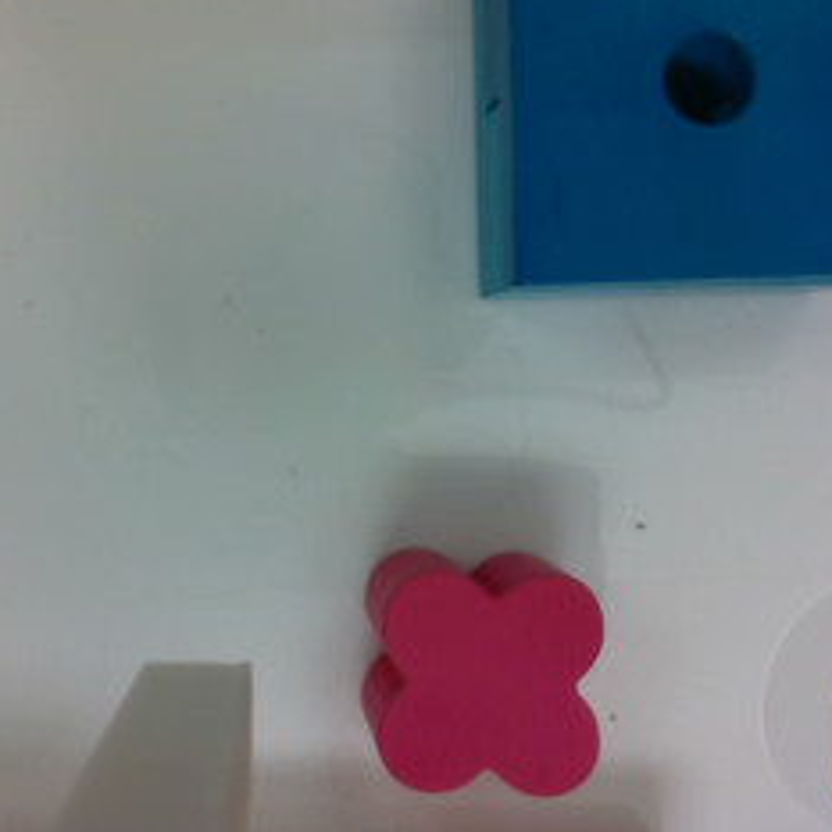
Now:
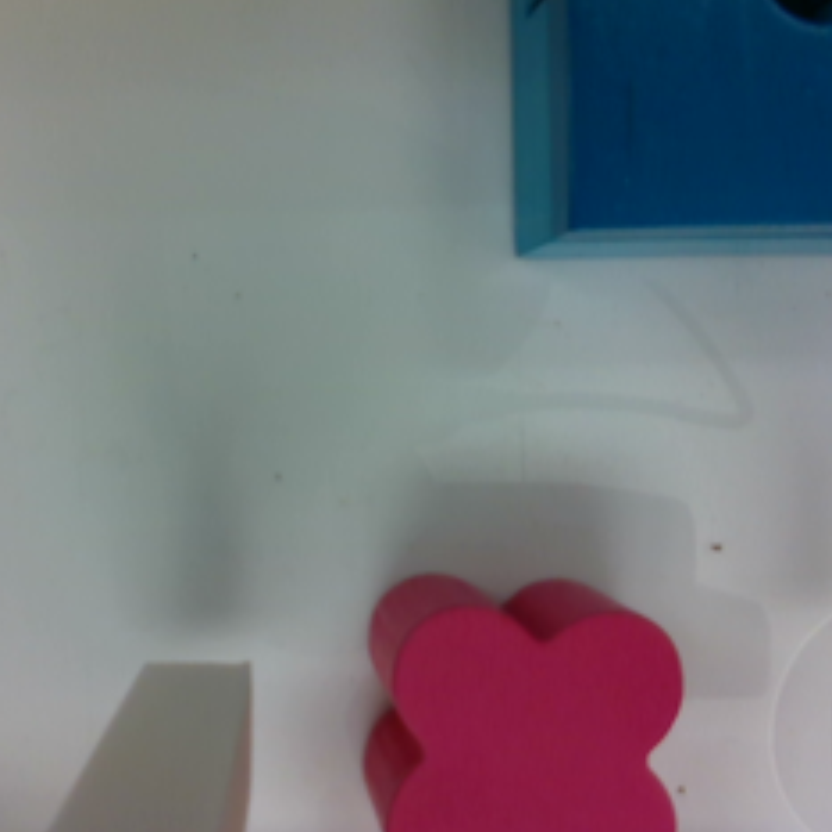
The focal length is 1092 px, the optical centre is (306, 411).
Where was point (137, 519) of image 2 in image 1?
[181, 505]
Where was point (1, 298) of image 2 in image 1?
[74, 332]
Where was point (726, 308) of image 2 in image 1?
[646, 336]
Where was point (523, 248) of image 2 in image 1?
[483, 291]
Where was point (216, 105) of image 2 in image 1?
[241, 177]
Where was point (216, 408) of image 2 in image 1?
[243, 417]
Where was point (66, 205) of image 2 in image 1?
[123, 258]
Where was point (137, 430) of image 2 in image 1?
[181, 435]
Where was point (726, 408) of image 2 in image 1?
[646, 415]
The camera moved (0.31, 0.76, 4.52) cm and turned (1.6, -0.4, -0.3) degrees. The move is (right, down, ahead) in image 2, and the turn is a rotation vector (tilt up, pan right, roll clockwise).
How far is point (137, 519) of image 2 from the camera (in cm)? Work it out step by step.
Same point in image 1: (181, 505)
Lens distortion: small
Without the rotation = (181, 505) rotated by (-1.6, 0.4, 0.3) degrees = (188, 535)
Shift in x = 188 - 137 = 51 px
Pixels from centre = 188 - 306 = -118 px
Depth = (focal length * move right - pixels from centre * move ahead) / shift = (1092 * 0.31 - (-118) * 4.52) / 51 = (338.52 - (-533.36)) / 51 = 871.88 / 51 = 17.1 cm
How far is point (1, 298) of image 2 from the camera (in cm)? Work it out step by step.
Same point in image 1: (74, 332)
Lens distortion: small
Without the rotation = (74, 332) rotated by (-1.6, 0.4, 0.3) degrees = (83, 362)
Shift in x = 83 - 1 = 82 px
Pixels from centre = 83 - 306 = -223 px
Depth = (focal length * move right - pixels from centre * move ahead) / shift = (1092 * 0.31 - (-223) * 4.52) / 82 = (338.52 - (-1007.96)) / 82 = 1346.48 / 82 = 16.4 cm
